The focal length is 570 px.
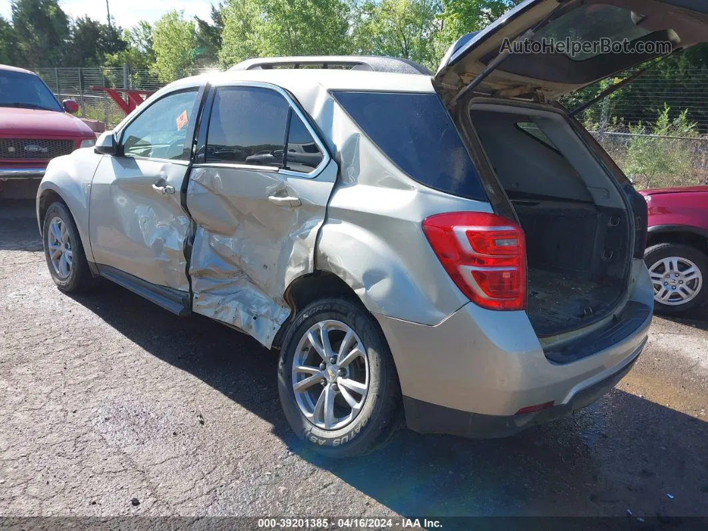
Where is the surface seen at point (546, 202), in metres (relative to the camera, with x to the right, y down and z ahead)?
(1.22, -0.40, 3.60)

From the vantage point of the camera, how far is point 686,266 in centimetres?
514

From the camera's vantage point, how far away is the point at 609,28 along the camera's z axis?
268cm

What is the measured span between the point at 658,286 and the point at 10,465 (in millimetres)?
5220

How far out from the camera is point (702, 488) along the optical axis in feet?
9.24

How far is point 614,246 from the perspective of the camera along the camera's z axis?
3301mm

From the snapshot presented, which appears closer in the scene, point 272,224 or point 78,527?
point 78,527

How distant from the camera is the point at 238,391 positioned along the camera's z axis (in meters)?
3.50

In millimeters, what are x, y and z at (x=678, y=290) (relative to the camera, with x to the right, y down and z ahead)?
(2959, 225, 5180)

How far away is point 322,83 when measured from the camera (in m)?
2.94

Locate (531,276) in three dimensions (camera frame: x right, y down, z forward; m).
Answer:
(1.08, 0.07, 3.48)

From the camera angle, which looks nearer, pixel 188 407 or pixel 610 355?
pixel 610 355

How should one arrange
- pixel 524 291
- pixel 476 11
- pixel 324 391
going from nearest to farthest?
1. pixel 524 291
2. pixel 324 391
3. pixel 476 11

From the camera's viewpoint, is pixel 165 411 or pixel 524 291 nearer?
pixel 524 291

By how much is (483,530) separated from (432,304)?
1015mm

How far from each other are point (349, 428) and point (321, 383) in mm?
308

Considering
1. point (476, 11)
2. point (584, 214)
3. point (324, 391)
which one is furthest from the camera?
point (476, 11)

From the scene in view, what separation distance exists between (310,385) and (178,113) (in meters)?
2.12

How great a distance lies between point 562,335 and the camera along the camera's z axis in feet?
8.42

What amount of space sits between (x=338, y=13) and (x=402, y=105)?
2987 cm

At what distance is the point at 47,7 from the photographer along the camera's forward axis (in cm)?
5356

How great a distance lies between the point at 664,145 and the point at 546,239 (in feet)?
29.6

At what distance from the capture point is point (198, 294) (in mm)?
3539
